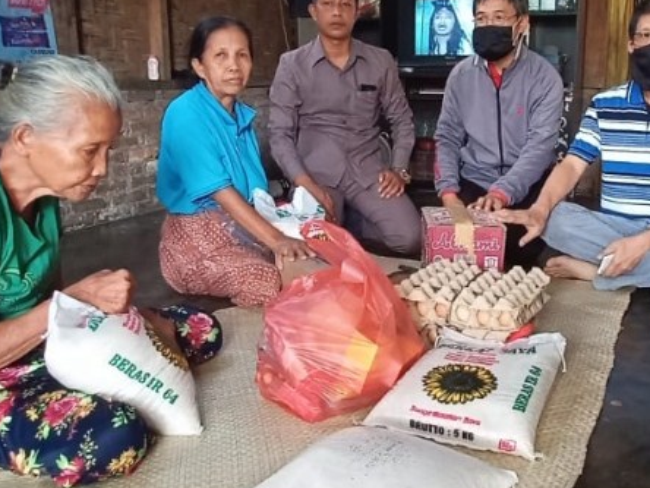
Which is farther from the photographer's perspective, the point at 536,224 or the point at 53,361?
the point at 536,224

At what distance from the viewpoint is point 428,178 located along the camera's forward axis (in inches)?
236

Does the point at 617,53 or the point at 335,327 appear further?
the point at 617,53

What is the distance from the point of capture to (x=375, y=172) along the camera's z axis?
3423 millimetres

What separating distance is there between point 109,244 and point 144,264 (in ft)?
1.87

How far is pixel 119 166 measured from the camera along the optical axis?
465 centimetres

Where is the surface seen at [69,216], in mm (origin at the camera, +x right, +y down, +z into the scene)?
(-1539, -171, 4288)

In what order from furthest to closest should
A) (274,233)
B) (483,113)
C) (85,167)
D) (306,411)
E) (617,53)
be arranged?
(617,53) > (483,113) > (274,233) > (306,411) > (85,167)

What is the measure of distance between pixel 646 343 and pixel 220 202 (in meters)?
1.57

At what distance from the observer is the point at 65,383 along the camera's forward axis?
145 centimetres

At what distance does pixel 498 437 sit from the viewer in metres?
1.45

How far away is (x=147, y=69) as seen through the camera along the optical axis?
4881 mm

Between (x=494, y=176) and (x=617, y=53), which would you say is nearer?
(x=494, y=176)

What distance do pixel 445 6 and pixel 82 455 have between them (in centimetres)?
502

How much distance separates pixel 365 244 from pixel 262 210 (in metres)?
1.03

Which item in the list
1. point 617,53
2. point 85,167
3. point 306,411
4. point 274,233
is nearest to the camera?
point 85,167

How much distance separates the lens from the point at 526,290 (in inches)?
80.3

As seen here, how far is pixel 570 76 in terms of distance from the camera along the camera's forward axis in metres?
5.34

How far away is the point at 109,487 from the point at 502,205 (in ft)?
6.13

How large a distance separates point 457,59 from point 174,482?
190 inches

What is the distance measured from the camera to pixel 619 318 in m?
2.38

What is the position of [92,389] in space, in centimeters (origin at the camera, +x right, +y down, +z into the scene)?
(-47, 30, 145)

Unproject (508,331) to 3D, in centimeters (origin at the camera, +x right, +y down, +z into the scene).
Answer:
(51, 25, 191)
